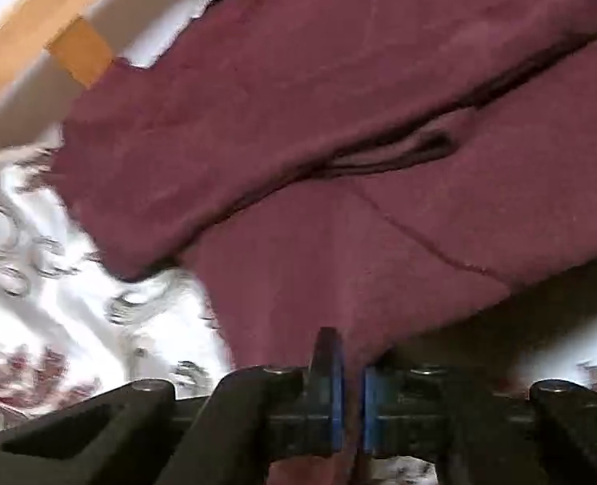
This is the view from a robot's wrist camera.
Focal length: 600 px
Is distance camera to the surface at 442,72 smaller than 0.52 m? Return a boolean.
true

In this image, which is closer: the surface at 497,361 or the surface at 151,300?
That would be the surface at 497,361.

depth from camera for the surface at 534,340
About 0.22 m from the camera.

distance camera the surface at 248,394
0.10 m.

